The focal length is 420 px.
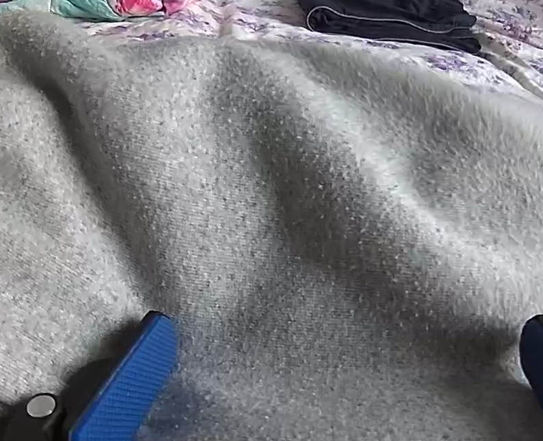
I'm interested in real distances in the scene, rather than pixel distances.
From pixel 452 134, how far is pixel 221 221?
0.07 metres

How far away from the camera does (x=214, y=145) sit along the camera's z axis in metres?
0.11

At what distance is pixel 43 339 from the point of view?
0.08m

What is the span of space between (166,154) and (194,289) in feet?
0.11

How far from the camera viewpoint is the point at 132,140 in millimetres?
104

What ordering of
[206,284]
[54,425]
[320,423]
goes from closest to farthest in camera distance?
[54,425] < [320,423] < [206,284]

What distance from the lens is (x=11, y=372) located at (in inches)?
2.92

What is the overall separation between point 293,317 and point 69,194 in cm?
6.5

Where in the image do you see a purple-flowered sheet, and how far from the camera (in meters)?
(542, 42), 0.617 meters

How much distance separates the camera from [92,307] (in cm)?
9.3

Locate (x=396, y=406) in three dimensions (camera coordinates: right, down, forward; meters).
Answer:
(0.026, 0.041, 0.083)

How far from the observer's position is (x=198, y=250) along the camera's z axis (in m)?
0.10

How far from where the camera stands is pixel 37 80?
10.5cm

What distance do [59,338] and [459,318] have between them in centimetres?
9.3

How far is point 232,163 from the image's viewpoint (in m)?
0.11

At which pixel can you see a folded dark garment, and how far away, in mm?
(385, 10), 535 mm

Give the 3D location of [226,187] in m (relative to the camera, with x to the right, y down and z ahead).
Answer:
(-0.012, -0.008, 0.108)

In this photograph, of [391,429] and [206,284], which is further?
[206,284]

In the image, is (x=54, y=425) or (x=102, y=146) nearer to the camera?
(x=54, y=425)
